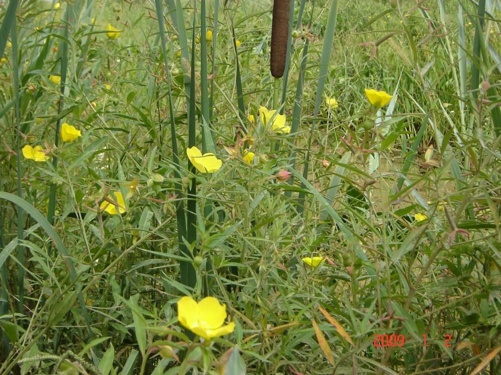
Prompt: 1000 mm — is the green leaf at column 139, row 324 closer than that to the camera?
Response: Yes.

Prompt: How far back from the lens is point column 199, row 311? Reply in plain English.
Response: The camera is separated from point column 199, row 311 by 719 mm.

Prompt: How far back from the lens is point column 281, row 11? Reply in plain English.
Response: Point column 281, row 11 has a depth from the camera of 1016 mm.

Prompt: Compare the depth of point column 264, row 134 and point column 10, row 176; which is closer to the camera? Reply in plain English.
Response: The nearer to the camera, of point column 264, row 134 and point column 10, row 176, is point column 264, row 134.

Prompt: Give me the direct distance from point column 199, row 311 to the green leaf at column 139, row 324. Reply in plain English.
Response: The green leaf at column 139, row 324 lies at a distance from point column 199, row 311 of about 72 mm.

